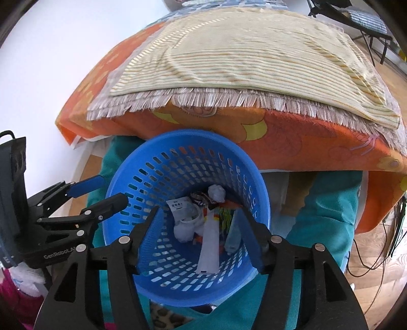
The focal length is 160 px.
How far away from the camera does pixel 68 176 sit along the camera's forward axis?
64.3cm

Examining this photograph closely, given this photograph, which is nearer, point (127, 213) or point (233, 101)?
point (233, 101)

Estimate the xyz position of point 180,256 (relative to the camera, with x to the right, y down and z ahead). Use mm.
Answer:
(-49, 213, 333)

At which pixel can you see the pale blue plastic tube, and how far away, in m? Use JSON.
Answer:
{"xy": [233, 235], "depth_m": 0.341}

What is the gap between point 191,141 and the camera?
24.2 centimetres

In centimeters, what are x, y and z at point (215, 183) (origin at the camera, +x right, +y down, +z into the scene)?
(3.7, 3.6, 38.8)

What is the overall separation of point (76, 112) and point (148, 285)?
1.634 ft

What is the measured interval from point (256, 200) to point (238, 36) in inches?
11.49

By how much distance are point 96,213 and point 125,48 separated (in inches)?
27.76

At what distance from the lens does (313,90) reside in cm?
13.3

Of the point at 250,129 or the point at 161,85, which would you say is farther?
the point at 161,85

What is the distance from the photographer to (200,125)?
0.215 meters

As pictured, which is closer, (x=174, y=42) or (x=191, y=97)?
(x=191, y=97)

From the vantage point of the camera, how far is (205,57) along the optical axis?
20.6cm

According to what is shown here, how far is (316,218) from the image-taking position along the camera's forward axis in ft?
0.644

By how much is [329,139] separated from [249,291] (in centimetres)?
24.2

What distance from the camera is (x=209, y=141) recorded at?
0.221 metres

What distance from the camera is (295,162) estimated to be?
0.227 metres
